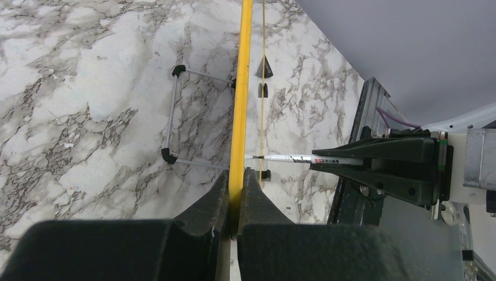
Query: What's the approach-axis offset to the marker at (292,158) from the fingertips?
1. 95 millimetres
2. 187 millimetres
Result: 1
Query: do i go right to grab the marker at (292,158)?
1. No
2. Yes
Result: 2
